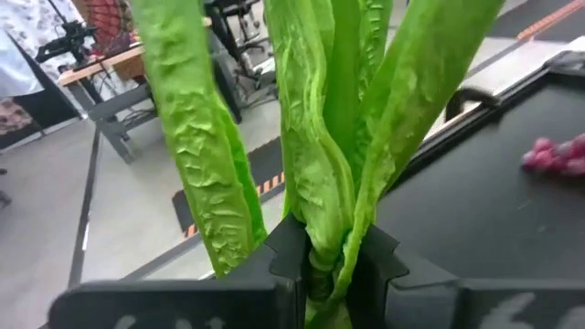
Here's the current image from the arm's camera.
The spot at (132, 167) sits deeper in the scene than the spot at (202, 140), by eight feet.
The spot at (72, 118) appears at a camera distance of thirteen feet.
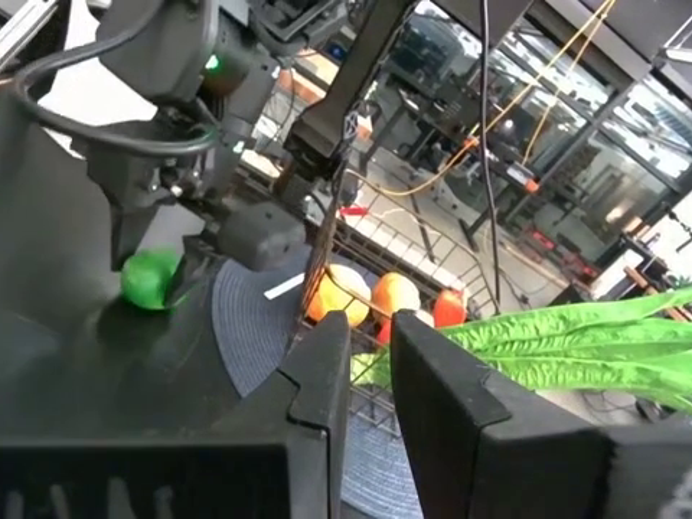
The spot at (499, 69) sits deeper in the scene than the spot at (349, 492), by eleven feet.
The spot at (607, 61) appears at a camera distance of twelve feet.
